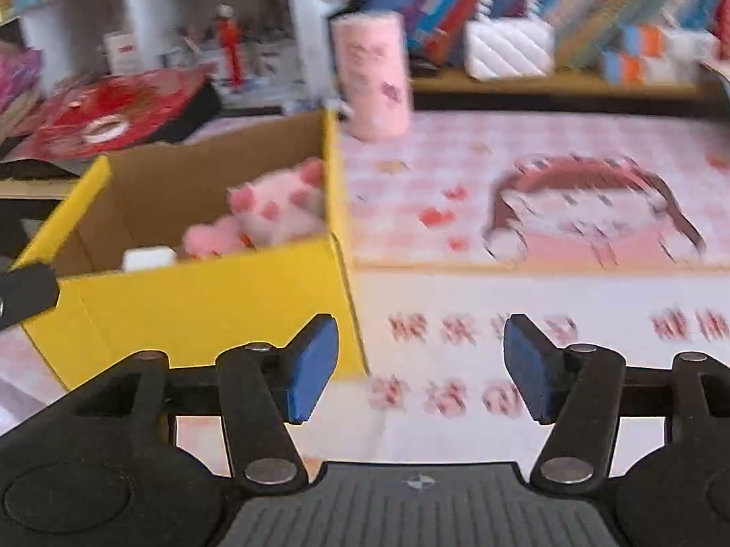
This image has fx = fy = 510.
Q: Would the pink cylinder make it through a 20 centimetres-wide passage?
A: Yes.
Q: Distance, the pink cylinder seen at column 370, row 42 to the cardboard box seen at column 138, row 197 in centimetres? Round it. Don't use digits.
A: Thirty-four centimetres.
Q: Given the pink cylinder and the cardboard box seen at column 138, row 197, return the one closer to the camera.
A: The cardboard box.
